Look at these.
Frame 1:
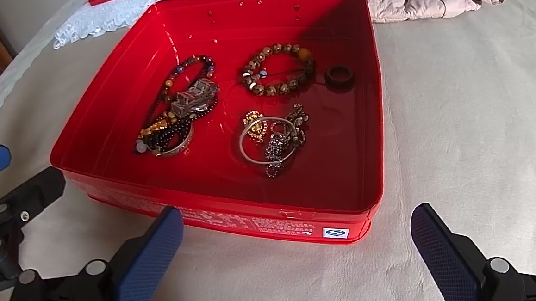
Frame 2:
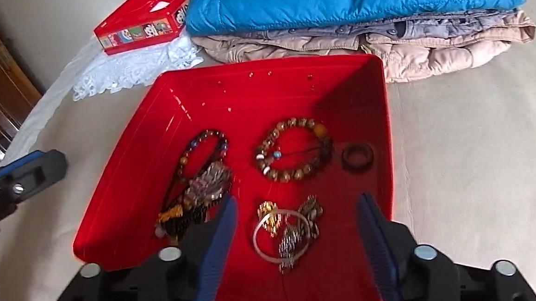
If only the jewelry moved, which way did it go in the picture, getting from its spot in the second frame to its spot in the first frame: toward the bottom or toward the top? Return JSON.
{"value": "toward the top"}
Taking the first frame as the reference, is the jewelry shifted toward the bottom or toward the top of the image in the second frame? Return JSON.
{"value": "toward the bottom"}
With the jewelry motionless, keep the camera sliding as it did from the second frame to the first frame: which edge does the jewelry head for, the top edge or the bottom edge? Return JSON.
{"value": "the top edge"}
